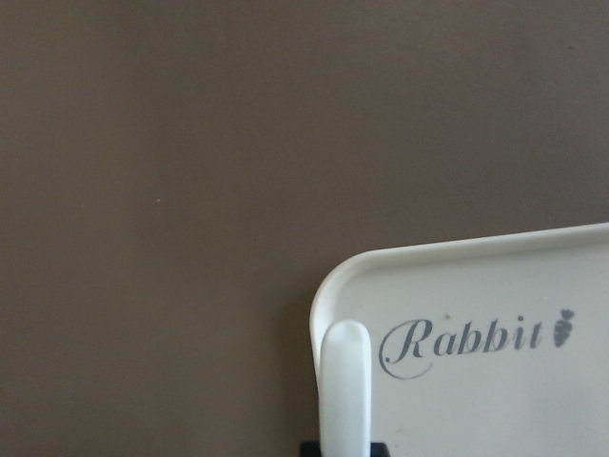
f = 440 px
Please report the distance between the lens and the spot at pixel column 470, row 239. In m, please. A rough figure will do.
0.20

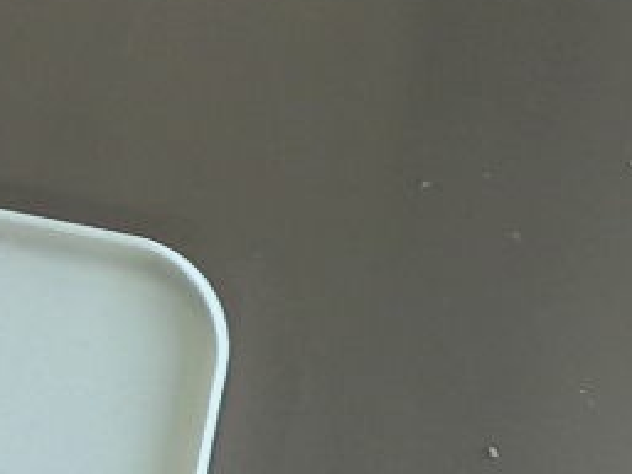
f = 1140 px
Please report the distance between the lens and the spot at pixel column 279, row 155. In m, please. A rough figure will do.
0.36

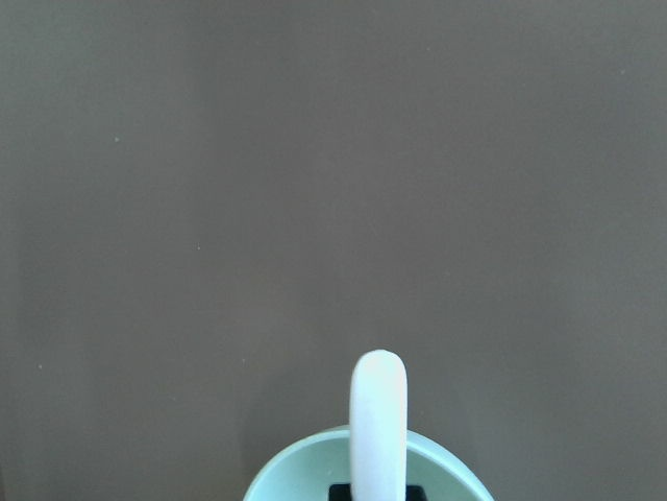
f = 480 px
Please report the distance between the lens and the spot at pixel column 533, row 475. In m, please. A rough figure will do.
0.25

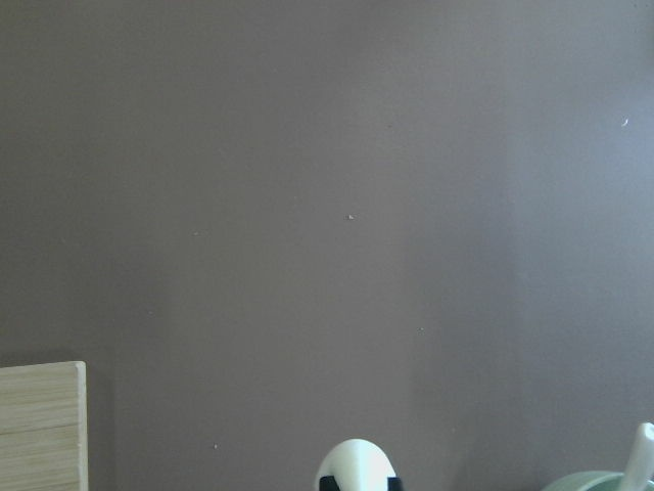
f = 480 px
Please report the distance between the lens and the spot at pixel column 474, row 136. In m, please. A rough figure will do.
0.38

